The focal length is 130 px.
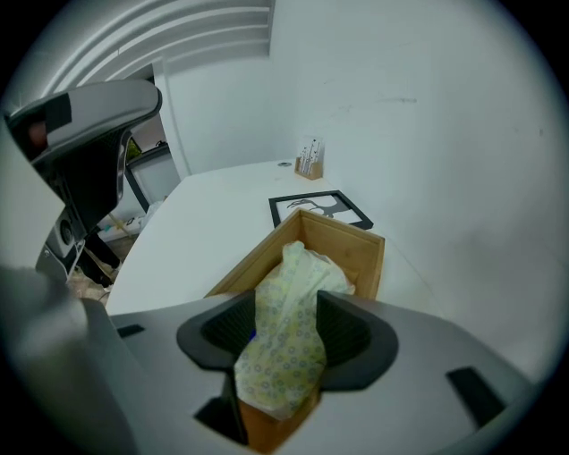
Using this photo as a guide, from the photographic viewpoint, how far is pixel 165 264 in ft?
0.69

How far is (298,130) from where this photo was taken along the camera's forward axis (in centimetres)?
56.1

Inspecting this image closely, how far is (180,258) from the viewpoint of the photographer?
0.728ft

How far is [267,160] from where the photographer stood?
128.2 cm

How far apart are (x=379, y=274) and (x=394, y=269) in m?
0.14

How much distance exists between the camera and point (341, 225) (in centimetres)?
15.7

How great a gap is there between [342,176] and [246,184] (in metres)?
0.31

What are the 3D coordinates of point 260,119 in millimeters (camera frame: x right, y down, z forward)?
(-219, -990, 1020)

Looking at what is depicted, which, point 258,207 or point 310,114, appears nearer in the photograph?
point 258,207

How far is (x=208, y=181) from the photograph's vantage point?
49.3cm

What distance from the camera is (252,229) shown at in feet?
0.91

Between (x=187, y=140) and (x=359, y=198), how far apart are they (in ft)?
4.53

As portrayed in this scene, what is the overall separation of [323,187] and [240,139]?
1.09 meters

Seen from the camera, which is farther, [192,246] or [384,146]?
[192,246]

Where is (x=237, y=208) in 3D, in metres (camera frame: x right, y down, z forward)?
(-0.122, -0.048, 0.336)

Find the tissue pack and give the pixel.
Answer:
(286, 307)

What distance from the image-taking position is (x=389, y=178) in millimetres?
202

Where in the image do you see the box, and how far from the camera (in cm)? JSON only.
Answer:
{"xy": [360, 253], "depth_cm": 15.7}

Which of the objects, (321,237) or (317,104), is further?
(317,104)
